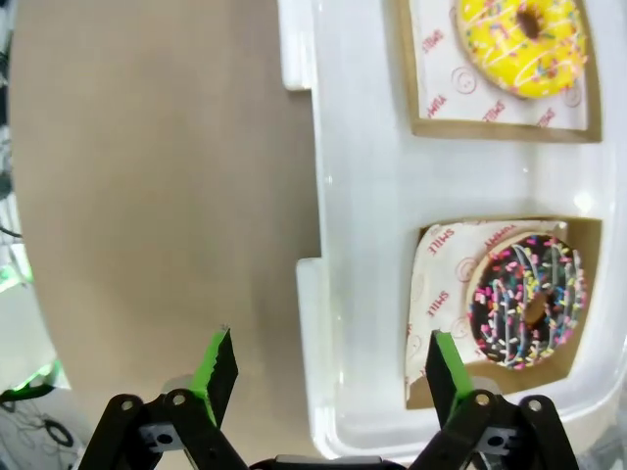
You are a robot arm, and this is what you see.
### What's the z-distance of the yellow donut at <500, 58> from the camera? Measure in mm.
166mm.

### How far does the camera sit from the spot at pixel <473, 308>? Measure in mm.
205mm.

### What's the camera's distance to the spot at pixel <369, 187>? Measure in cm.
21.2cm.

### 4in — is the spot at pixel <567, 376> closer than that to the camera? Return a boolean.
False

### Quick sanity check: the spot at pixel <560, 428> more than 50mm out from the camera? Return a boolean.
True

